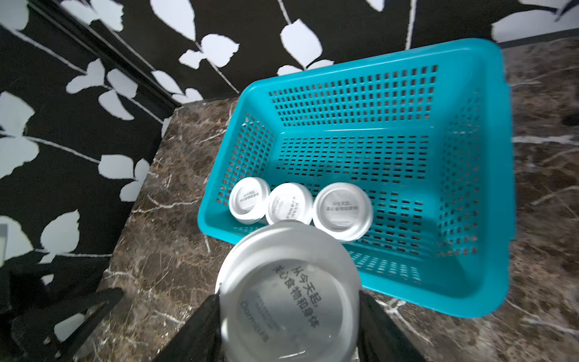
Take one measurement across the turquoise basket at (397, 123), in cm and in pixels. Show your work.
Actual size ≈ 36.6 cm
Opposite edges: (237, 104), (513, 192)
Apparent size = sqrt((513 - 237)^2 + (192 - 104)^2) = 290 px
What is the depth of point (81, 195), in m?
0.555
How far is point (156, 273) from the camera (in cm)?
47.1
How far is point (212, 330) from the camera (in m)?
0.079
